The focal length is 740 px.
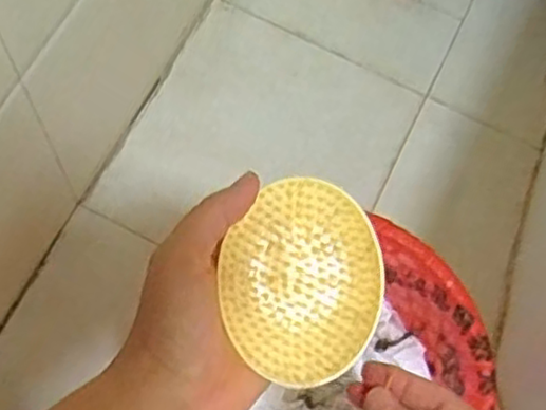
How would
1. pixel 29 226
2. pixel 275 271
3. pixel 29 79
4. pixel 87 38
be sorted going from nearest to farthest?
1. pixel 275 271
2. pixel 29 79
3. pixel 87 38
4. pixel 29 226

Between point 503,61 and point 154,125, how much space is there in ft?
1.411

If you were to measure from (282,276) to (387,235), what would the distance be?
9.77 inches

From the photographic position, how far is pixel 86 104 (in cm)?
69.1

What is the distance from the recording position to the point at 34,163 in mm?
641

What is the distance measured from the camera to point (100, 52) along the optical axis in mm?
659

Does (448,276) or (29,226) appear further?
(29,226)

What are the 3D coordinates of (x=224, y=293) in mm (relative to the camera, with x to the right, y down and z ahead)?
(-23, 41, 348)

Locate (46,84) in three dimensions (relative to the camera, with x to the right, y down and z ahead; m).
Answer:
(-0.179, -0.096, 0.579)

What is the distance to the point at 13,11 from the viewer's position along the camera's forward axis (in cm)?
48.1

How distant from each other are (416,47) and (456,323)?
44.3cm

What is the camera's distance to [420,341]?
631mm

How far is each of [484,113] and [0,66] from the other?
59.5 cm

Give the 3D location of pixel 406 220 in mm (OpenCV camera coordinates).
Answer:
(149, 17, 844)

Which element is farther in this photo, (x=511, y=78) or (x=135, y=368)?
(x=511, y=78)

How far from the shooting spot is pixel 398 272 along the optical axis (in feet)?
1.995

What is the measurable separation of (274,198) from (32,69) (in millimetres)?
280

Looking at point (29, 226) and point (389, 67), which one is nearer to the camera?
point (29, 226)

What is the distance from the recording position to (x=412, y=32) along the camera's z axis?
36.39 inches

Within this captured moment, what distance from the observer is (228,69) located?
873 millimetres

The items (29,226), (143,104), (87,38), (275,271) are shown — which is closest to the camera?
(275,271)

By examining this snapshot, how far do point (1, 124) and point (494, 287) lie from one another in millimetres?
548

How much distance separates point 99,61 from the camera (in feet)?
2.202
